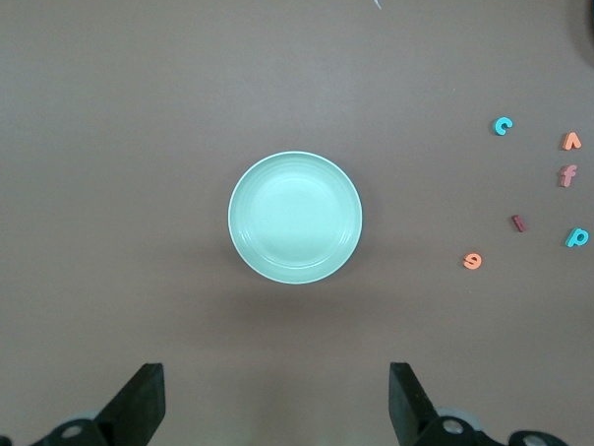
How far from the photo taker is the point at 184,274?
1.977ft

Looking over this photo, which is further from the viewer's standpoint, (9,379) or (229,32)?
(9,379)

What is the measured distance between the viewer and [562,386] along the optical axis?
0.62 meters

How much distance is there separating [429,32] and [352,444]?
2.186ft

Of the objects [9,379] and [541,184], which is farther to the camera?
[9,379]

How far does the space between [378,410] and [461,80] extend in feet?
1.77

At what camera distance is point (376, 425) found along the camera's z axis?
64.1 centimetres

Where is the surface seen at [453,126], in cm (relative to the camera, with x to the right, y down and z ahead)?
(23.1, -14.2, 55.8)

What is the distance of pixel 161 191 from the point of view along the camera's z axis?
0.58 meters

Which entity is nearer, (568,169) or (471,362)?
(568,169)

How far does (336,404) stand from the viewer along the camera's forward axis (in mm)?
635

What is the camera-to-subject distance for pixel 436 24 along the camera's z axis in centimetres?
53.5

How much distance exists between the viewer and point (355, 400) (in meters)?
0.63

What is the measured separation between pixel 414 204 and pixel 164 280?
1.336 feet

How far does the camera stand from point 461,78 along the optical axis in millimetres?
547

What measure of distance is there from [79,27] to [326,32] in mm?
353

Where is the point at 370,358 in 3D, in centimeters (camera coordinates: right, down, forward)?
(12.0, 22.3, 62.0)

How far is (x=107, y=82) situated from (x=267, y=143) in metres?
0.25

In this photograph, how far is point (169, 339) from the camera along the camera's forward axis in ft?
2.04

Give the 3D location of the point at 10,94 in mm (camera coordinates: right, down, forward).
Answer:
(-420, -189, 562)

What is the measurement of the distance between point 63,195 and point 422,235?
1.823 ft
